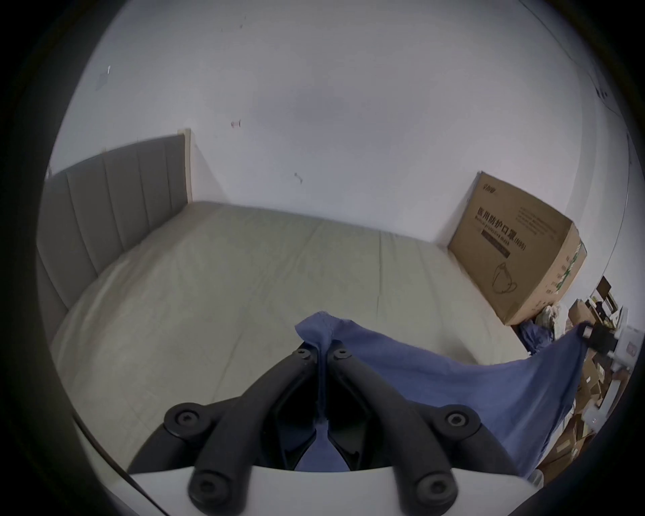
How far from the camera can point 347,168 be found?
80.7cm

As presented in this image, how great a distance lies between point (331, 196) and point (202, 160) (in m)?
0.692

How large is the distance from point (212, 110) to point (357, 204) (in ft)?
2.856

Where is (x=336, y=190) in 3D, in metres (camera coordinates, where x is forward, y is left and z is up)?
(0.868, -0.064, 0.322)

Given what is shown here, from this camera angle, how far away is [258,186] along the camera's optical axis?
0.853 metres

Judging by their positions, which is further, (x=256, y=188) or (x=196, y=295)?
(x=256, y=188)

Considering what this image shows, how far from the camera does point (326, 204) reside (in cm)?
90.6

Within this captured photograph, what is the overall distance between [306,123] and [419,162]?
555 mm

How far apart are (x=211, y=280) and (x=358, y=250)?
20.68 inches

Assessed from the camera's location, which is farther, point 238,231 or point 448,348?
point 238,231

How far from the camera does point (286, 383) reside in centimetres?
6.6

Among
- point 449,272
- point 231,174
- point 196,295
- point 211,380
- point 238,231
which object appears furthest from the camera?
point 231,174

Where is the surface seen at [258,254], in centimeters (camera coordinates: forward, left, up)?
(58.4, 20.4, 1.4)

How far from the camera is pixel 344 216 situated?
0.939 metres

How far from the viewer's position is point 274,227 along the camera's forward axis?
751 mm

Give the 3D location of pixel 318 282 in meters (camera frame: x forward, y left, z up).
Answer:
(0.533, 0.013, -0.067)

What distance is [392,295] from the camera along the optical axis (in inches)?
21.44

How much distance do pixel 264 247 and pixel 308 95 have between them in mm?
673

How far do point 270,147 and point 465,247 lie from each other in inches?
44.12

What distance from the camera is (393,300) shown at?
528 millimetres

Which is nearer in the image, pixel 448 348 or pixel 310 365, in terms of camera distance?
pixel 310 365

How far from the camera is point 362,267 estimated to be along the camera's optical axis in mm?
635

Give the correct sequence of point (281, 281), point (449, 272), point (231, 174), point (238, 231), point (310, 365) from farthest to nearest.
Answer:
point (231, 174) > point (449, 272) > point (238, 231) > point (281, 281) > point (310, 365)
